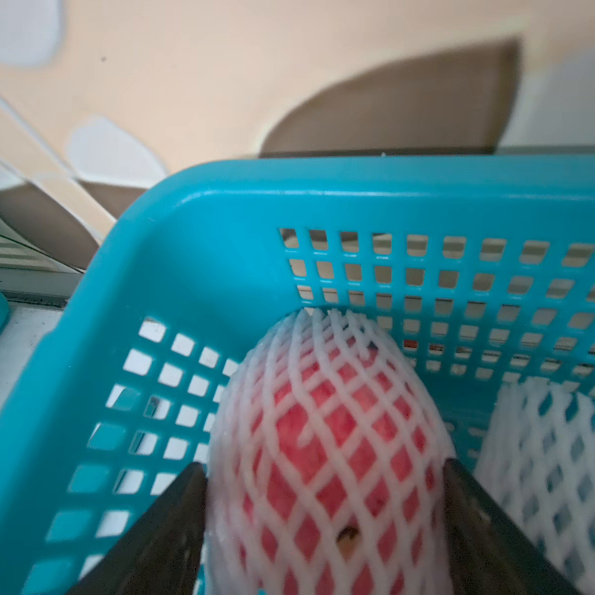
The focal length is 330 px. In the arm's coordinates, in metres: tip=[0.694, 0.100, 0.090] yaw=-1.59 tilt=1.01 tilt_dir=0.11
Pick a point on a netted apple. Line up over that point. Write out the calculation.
Netted apple: at (327, 412)
Where the gripper would land: (318, 481)
Gap right in the picture: about 0.005 m
Gap up in the picture: about 0.015 m
Picture right, in the arm's axes = (cos(yaw), sin(yaw)) = (cos(-1.59), sin(-1.59)) = (-0.019, -1.000)
Picture up, in the arm's axes = (-sin(yaw), cos(yaw)) = (1.000, -0.019)
Move = gap right * picture right + gap up * picture up = 0.005 * (-0.019, -1.000) + 0.015 * (1.000, -0.019) = (0.015, -0.005) m
Target = tip + move = (0.694, 0.100) + (0.015, -0.005) = (0.709, 0.095) m
Distance to move = sqrt(0.015^2 + (-0.005)^2) = 0.016 m
Lined up to begin with (within 0.02 m)? 0.016 < 0.02, so yes
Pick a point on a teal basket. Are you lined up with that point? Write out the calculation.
Teal basket: at (347, 195)
Where the gripper would land: (318, 481)
Gap right in the picture: about 0.016 m
Gap up in the picture: about 0.063 m
Picture right, in the arm's axes = (cos(yaw), sin(yaw)) = (cos(-1.59), sin(-1.59)) = (-0.019, -1.000)
Picture up, in the arm's axes = (-sin(yaw), cos(yaw)) = (1.000, -0.019)
Move = gap right * picture right + gap up * picture up = 0.016 * (-0.019, -1.000) + 0.063 * (1.000, -0.019) = (0.063, -0.017) m
Target = tip + move = (0.694, 0.100) + (0.063, -0.017) = (0.757, 0.083) m
Distance to move = sqrt(0.063^2 + (-0.017)^2) = 0.065 m
Lined up (within 0.02 m)? 0.065 >= 0.02, so no
